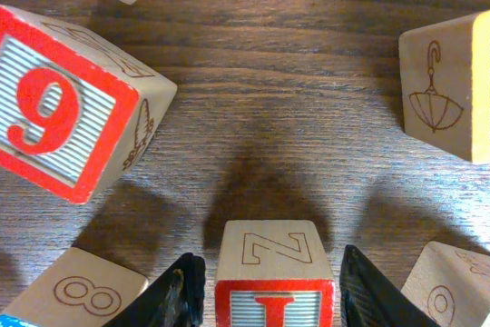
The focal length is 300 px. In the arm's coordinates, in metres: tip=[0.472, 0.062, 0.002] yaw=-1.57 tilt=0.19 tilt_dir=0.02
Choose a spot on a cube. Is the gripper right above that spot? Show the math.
Cube: at (475, 58)
Where the gripper would land: (258, 268)
Error right in the image ≈ 0.042 m
Error up in the image ≈ 0.063 m
Image right, in the arm's axes = (cos(yaw), sin(yaw)) = (cos(-1.57), sin(-1.57)) = (0.001, -1.000)
Image up, in the arm's axes = (-sin(yaw), cos(yaw)) = (1.000, 0.001)
Move = error right · image right + error up · image up = 0.042 · (0.001, -1.000) + 0.063 · (1.000, 0.001) = (0.063, -0.042) m
Target = tip + move = (0.472, 0.062) + (0.063, -0.042) = (0.535, 0.020) m
Length of the move = √(0.063² + (-0.042)²) = 0.076 m
Lined up (within 0.02 m)? 0.076 ≥ 0.02, so no
